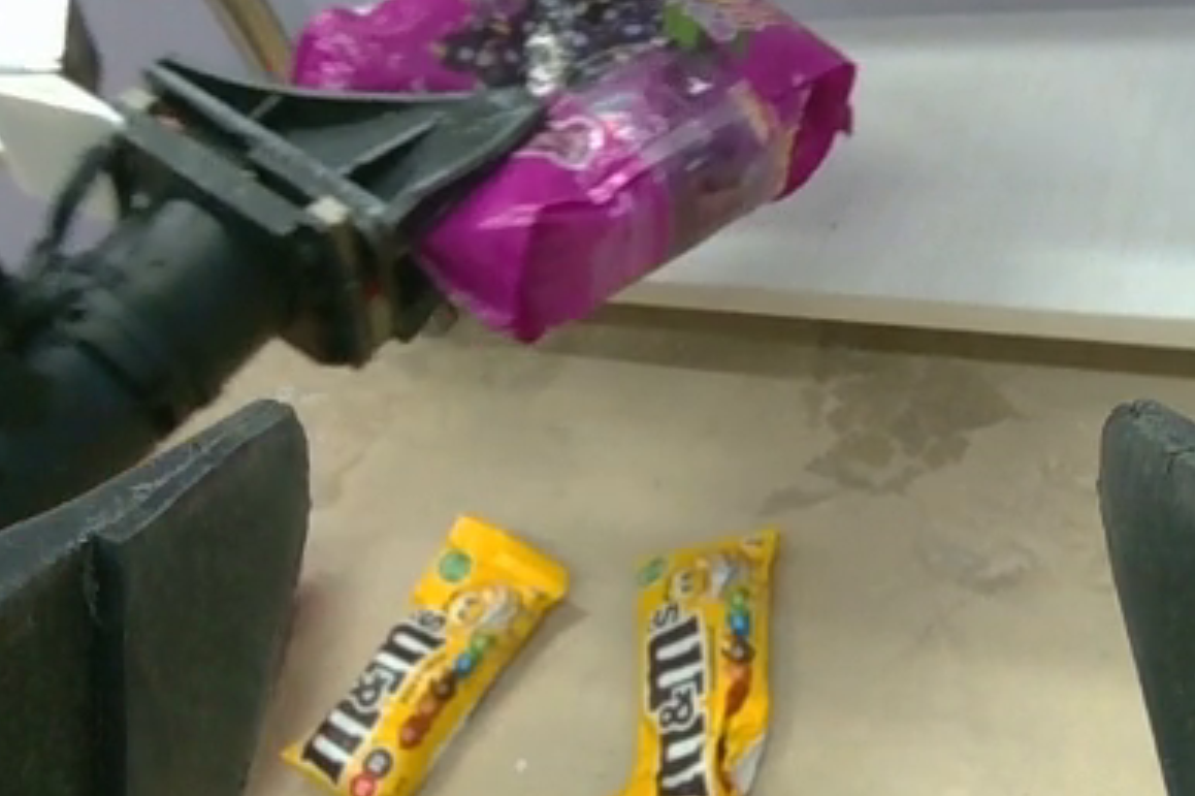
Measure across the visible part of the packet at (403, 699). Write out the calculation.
True span ≈ 12.0 cm
Opposite edges: (336, 791), (521, 542)
Apparent span = √((521 − 336)² + (791 − 542)²) = 310 px
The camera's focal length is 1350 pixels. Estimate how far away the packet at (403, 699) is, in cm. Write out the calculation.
Depth = focal length × true span / apparent span = 1350 × 12.0 / 310 = 52.3 cm
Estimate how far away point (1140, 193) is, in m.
0.543
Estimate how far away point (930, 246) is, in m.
0.561
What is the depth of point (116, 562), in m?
0.101
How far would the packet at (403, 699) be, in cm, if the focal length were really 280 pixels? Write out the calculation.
Depth = focal length × true span / apparent span = 280 × 12.0 / 310 = 10.8 cm
